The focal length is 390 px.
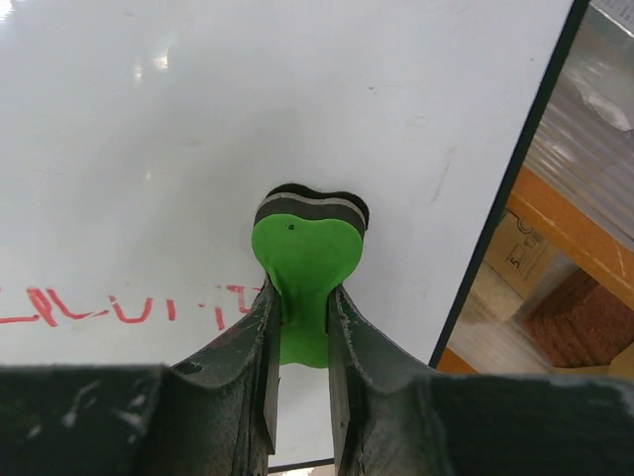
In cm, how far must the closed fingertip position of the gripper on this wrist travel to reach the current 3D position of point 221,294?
3.6

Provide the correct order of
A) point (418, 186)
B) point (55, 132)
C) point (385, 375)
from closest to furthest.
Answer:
point (385, 375), point (55, 132), point (418, 186)

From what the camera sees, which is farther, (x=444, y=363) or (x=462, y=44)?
(x=444, y=363)

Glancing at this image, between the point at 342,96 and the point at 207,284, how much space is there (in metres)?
0.09

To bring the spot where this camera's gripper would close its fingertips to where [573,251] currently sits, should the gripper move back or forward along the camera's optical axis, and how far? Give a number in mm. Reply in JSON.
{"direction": "forward", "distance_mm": 23}

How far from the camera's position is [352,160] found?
137mm

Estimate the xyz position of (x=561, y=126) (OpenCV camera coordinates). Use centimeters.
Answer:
(13.7, -6.5, 21.6)

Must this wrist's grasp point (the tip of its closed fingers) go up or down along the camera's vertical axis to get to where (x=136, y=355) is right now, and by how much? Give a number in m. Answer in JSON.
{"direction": "down", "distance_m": 0.030}

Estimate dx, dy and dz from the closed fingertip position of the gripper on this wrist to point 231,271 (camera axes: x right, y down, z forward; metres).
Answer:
(-0.030, -0.008, 0.004)

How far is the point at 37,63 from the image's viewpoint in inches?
4.23

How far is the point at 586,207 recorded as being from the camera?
0.735 ft

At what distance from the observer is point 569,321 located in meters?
0.27

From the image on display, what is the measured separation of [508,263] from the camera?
261mm

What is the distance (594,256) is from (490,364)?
0.534ft

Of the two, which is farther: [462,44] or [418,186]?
[418,186]

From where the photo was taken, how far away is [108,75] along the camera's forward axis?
4.39 inches

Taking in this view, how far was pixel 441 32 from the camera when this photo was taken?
120 millimetres

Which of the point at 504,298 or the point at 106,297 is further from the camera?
the point at 504,298

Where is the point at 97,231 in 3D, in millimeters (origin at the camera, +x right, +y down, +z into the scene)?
(-77, -3, 136)

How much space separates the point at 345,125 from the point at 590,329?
24.1 centimetres

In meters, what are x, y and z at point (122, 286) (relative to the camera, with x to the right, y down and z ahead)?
(-0.075, 0.017, 0.149)

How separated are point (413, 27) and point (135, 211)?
0.11m

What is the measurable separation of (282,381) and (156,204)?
106 millimetres

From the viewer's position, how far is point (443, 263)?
0.551 feet

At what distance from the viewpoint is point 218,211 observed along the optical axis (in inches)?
5.49

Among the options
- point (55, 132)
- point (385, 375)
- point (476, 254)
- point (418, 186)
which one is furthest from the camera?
point (476, 254)

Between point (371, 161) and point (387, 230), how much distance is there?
30 mm
